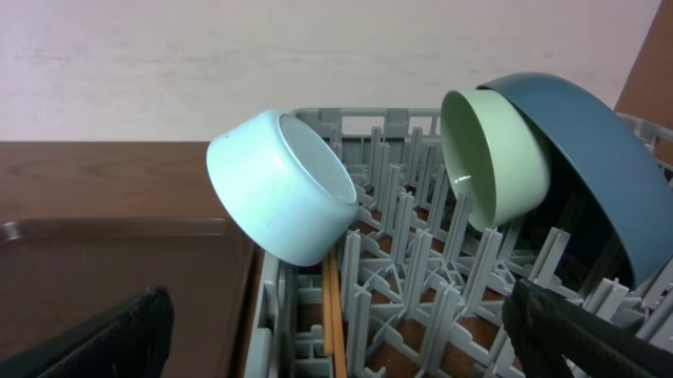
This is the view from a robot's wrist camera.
Question: Is it more than 0.52 metres from the camera to point x=436, y=284?
A. Yes
B. No
Answer: B.

Question: Estimate the distance from the camera to point x=52, y=57.
A. 0.271 metres
B. 0.140 metres
C. 0.526 metres
D. 0.072 metres
Answer: C.

Question: Between point x=523, y=319 and point x=493, y=338, which is further from where the shot was taken?
A. point x=493, y=338
B. point x=523, y=319
Answer: A.

Question: I'm trying to figure out if point x=144, y=222 or point x=574, y=256 is closer to the camera. Which?
A. point x=144, y=222
B. point x=574, y=256
Answer: B.

Question: Is point x=367, y=166 less than 0.2 metres away from where the picture was taken?
A. Yes
B. No
Answer: B.

Question: For the log: distance between point x=367, y=166 and point x=144, y=222?
A. 0.296 metres
B. 0.153 metres
C. 0.080 metres
D. 0.570 metres
Answer: A.

